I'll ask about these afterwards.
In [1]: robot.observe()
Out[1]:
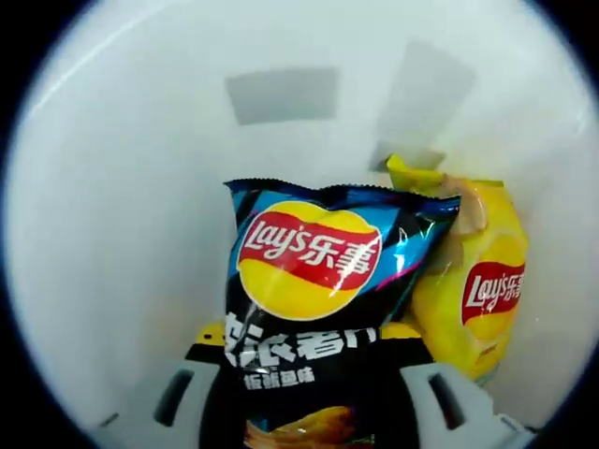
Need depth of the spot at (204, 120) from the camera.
~3.1 inches
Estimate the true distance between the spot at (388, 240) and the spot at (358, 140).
~2.2 inches
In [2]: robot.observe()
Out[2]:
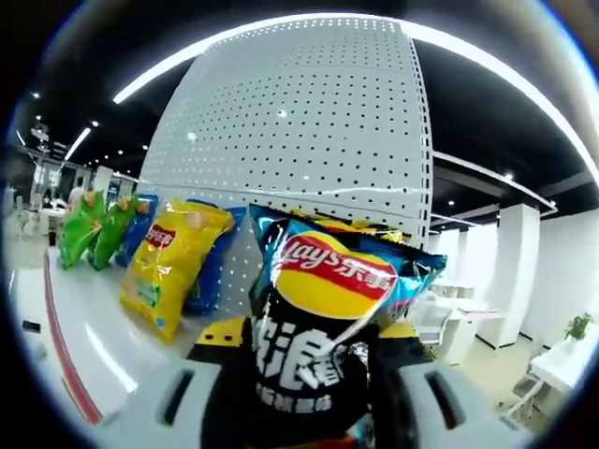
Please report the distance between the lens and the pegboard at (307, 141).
~11.9 inches
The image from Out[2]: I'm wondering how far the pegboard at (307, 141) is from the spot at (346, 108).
~3.6 inches
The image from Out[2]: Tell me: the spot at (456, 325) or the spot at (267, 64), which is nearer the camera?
the spot at (267, 64)
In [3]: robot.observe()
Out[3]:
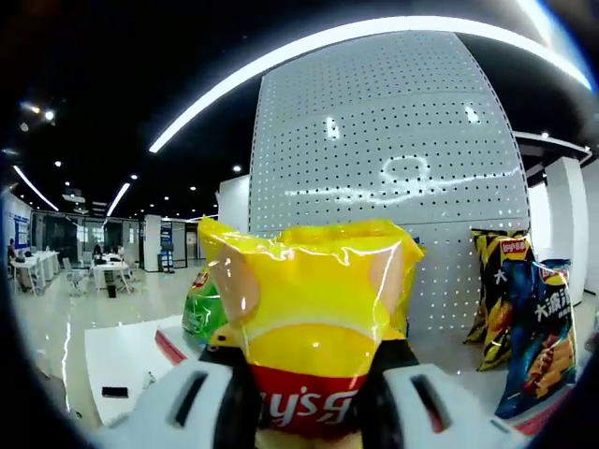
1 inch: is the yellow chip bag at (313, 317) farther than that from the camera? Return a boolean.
true
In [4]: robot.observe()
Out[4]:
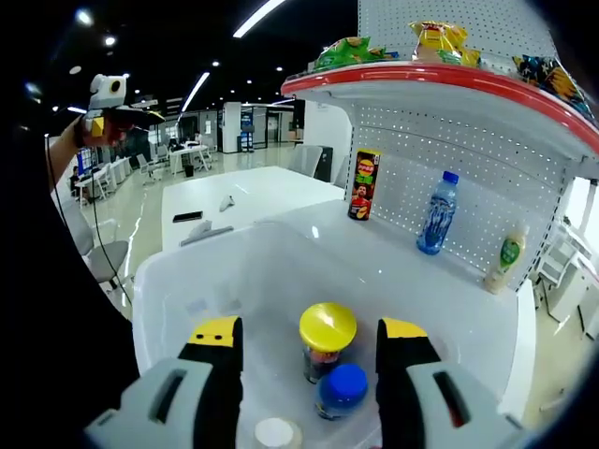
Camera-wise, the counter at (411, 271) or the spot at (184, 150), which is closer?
the counter at (411, 271)
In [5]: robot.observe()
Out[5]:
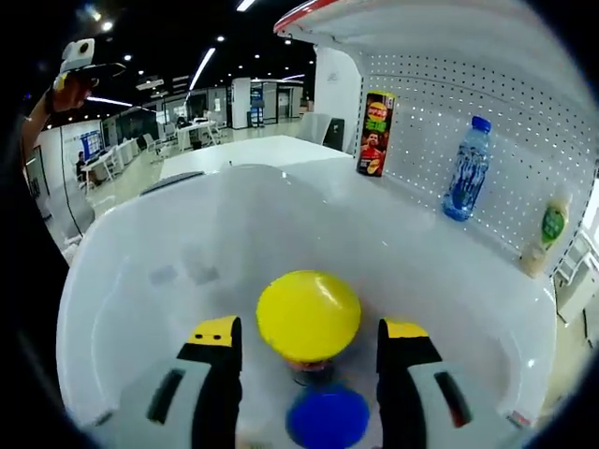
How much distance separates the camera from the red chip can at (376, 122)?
~14.7 inches
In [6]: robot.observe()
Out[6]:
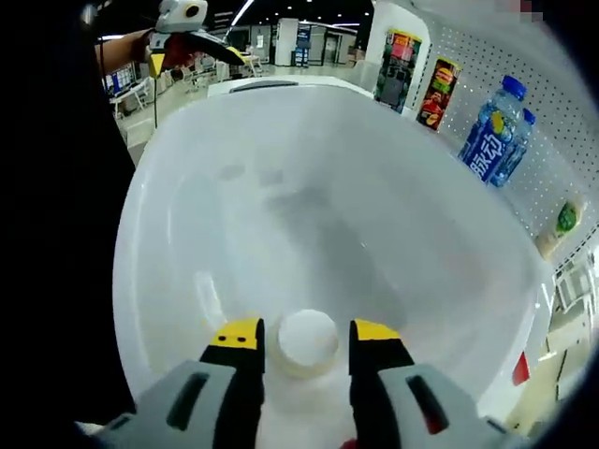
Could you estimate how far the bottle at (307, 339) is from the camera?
~4.1 inches
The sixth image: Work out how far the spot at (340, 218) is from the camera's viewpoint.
~14.9 inches
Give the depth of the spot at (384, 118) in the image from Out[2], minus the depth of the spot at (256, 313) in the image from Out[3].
8.3 inches
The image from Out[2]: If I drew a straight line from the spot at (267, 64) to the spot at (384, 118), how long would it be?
~12.2 inches
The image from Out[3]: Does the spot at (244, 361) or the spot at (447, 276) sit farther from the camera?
the spot at (447, 276)
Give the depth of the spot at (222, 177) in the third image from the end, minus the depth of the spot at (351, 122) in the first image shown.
59.4 inches
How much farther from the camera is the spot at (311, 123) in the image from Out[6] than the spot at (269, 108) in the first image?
9.5 inches
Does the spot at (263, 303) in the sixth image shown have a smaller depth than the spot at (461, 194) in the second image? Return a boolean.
true
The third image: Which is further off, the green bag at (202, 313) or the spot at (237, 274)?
the green bag at (202, 313)
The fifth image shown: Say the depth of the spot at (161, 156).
~174.4 inches
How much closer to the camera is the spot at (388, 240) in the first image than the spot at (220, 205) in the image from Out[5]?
8.8 inches
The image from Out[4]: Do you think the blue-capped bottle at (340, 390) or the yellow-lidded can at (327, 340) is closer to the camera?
the blue-capped bottle
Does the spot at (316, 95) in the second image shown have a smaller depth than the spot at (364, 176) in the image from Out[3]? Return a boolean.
true
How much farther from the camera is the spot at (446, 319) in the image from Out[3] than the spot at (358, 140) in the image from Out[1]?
7.6 inches
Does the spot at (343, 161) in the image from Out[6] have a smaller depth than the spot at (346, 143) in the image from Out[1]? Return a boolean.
false
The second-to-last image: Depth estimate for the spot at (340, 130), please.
~105.9 inches
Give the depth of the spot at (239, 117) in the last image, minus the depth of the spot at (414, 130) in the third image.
-3.0 inches
